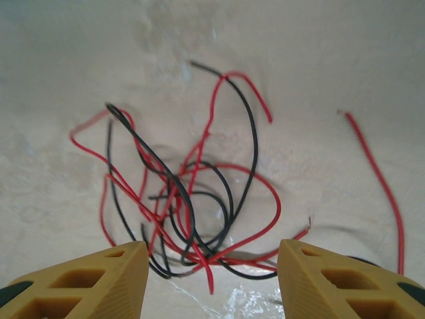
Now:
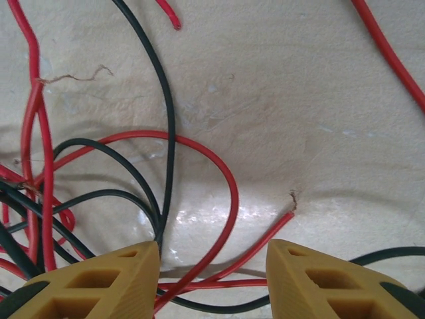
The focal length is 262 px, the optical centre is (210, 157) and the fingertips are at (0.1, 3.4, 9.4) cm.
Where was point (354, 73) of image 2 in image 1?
[353, 165]
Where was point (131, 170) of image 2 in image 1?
[225, 184]
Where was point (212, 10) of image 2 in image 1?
[289, 118]
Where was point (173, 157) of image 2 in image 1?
[249, 184]
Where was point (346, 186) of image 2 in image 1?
[341, 224]
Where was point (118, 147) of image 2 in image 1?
[220, 171]
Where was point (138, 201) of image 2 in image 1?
[221, 203]
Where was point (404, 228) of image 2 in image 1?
[370, 257]
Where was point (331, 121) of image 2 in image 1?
[338, 186]
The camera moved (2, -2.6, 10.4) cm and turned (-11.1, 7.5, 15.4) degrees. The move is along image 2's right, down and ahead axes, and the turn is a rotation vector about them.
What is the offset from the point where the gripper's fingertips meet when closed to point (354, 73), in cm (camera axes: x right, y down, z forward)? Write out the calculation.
Same point in image 1: (353, 165)
Lens distortion: small
Corrected for the turn = (353, 165) rotated by (11.1, -7.5, -15.4) degrees = (305, 83)
Parallax in x = 305 - 354 = -49 px
Pixels from centre = 305 - 210 = 95 px
Depth = (focal length * move right - pixels from centre * move ahead) / parallax = (262 * 2 - 95 * 10.4) / (-49) = (524 - 988) / (-49) = -464 / (-49) = 9.5 cm
Right of the camera = (x - centre x) * depth / focal length = (354 - 210) * 9.5 / 262 = 5.2 cm
Down from the camera = (y - centre y) * depth / focal length = (73 - 157) * 9.5 / 262 = -3.0 cm
From the fingertips = (right, down, depth) - fingertips = (5.2, -3.0, 9.5) - (0.1, 3.4, 9.4) = (5.1, -6.4, 0.1) cm
Between the fingers? no
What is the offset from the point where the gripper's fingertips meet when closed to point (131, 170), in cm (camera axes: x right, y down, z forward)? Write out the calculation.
Same point in image 1: (225, 184)
Lens distortion: small
Corrected for the turn = (225, 184) rotated by (11.1, -7.5, -15.4) degrees = (191, 133)
Parallax in x = 191 - 131 = 60 px
Pixels from centre = 191 - 210 = -19 px
Depth = (focal length * move right - pixels from centre * move ahead) / parallax = (262 * 2 - (-19) * 10.4) / 60 = (524 - (-197.6)) / 60 = 721.6 / 60 = 12.0 cm
Right of the camera = (x - centre x) * depth / focal length = (131 - 210) * 12.0 / 262 = -3.6 cm
Down from the camera = (y - centre y) * depth / focal length = (170 - 157) * 12.0 / 262 = 0.6 cm
From the fingertips = (right, down, depth) - fingertips = (-3.6, 0.6, 12.0) - (0.1, 3.4, 9.4) = (-3.7, -2.8, 2.6) cm
Between the fingers? no
